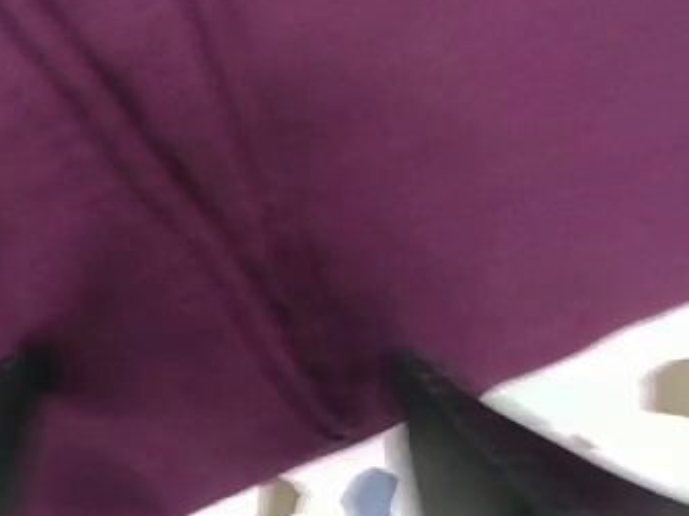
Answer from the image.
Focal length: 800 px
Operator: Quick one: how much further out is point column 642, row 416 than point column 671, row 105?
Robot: 2.8 cm
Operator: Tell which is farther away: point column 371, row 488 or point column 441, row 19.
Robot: Point column 371, row 488
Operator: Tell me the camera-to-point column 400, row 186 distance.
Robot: 14.6 cm
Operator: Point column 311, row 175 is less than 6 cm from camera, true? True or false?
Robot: False
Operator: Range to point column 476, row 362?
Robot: 16.0 cm
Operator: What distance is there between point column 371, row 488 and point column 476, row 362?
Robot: 3.8 cm
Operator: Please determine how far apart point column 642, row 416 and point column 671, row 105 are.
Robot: 6.8 cm
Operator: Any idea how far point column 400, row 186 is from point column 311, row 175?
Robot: 1.7 cm
